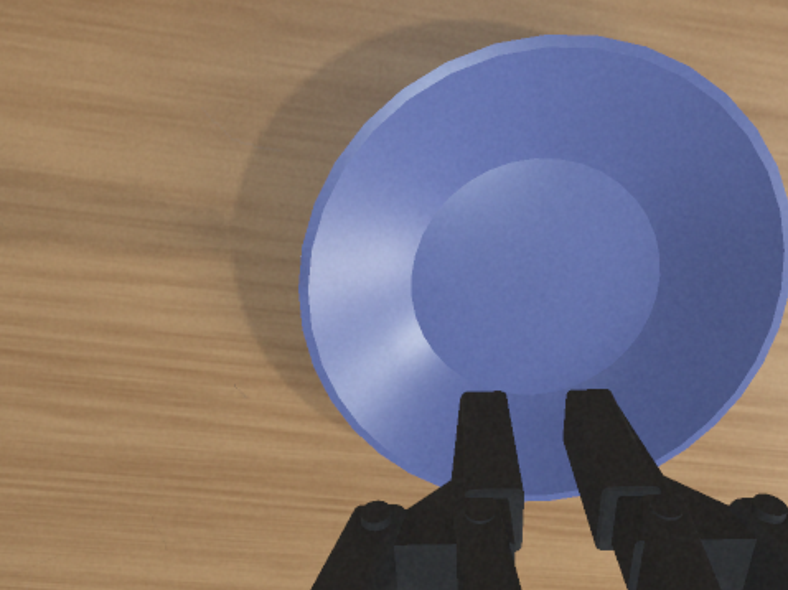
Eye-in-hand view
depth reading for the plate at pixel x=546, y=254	19.5 cm.
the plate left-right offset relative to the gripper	1.6 cm to the right.
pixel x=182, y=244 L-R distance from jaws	10.9 cm to the left.
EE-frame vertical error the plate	0.7 cm up.
